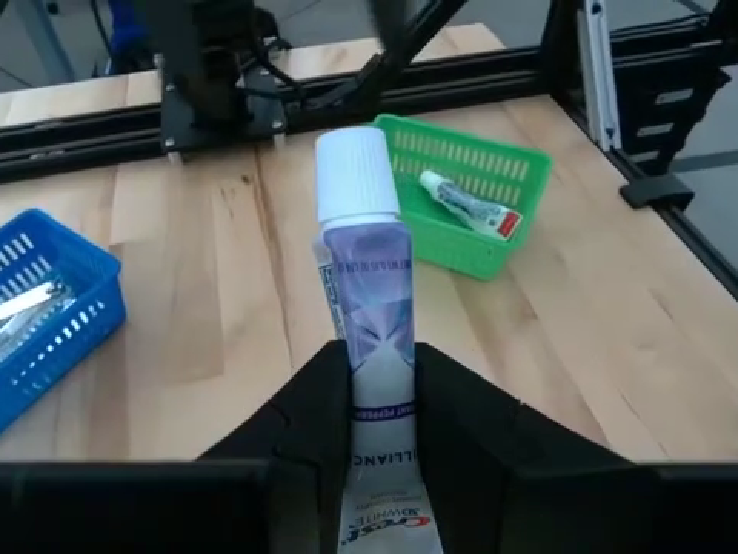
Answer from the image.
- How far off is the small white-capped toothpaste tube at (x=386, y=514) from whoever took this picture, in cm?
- 9.3 cm.
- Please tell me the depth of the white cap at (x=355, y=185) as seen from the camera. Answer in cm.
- 9.4 cm.
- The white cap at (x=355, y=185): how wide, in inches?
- 0.6 in.
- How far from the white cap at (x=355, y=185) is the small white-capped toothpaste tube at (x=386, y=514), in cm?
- 6.2 cm.
